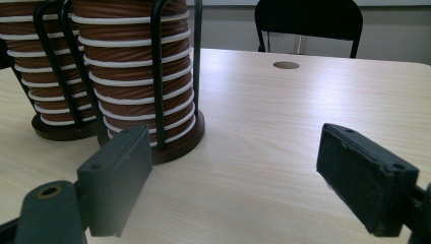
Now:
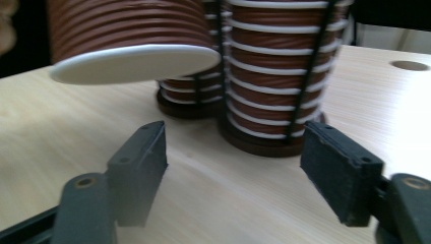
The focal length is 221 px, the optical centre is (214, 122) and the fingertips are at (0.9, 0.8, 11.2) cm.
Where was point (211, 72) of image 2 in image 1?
[82, 90]
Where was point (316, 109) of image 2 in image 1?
[185, 114]
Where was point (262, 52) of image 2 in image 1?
[110, 66]
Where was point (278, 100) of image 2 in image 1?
[140, 109]
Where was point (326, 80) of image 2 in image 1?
[187, 87]
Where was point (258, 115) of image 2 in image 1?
[128, 127]
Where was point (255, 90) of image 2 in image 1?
[117, 103]
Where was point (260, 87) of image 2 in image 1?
[120, 100]
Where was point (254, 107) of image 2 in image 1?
[121, 119]
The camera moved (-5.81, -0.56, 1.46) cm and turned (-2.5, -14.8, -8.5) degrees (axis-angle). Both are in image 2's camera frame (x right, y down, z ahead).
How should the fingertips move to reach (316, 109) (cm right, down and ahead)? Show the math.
Same point in image 1: (185, 114)
Lens distortion: small
Corrected for the turn = (185, 114) rotated by (2.5, 14.8, 8.5) degrees = (244, 104)
Parallax in x = 244 − 316 = -72 px
Pixels from centre = 244 − 214 = 30 px
Depth = (focal length × move right − pixels from centre × move ahead) / parallax = (221 × (-5.81) − 30 × 1.46) / (-72) = (-1284.01 − 43.8) / (-72) = -1327.81 / (-72) = 18.4 cm
Right of the camera = (x − centre x) × depth / focal length = (316 − 214) × 18.4 / 221 = 8.5 cm
Down from the camera = (y − centre y) × depth / focal length = (109 − 122) × 18.4 / 221 = -1.1 cm
From the fingertips = (right, down, depth) − fingertips = (8.5, -1.1, 18.4) − (0.9, 0.8, 11.2) = (7.6, -1.9, 7.2) cm
Would closing now pinch that exact spot? no
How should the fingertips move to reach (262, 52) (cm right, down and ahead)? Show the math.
Same point in image 1: (110, 66)
Lens distortion: small
Corrected for the turn = (110, 66) rotated by (2.5, 14.8, 8.5) degrees = (182, 50)
Parallax in x = 182 − 262 = -80 px
Pixels from centre = 182 − 214 = -32 px
Depth = (focal length × move right − pixels from centre × move ahead) / parallax = (221 × (-5.81) − (-32) × 1.46) / (-80) = (-1284.01 − (-46.72)) / (-80) = -1237.29 / (-80) = 15.5 cm
Right of the camera = (x − centre x) × depth / focal length = (262 − 214) × 15.5 / 221 = 3.4 cm
Down from the camera = (y − centre y) × depth / focal length = (52 − 122) × 15.5 / 221 = -4.9 cm
From the fingertips = (right, down, depth) − fingertips = (3.4, -4.9, 15.5) − (0.9, 0.8, 11.2) = (2.5, -5.7, 4.3) cm
Would closing now pinch that exact spot? no
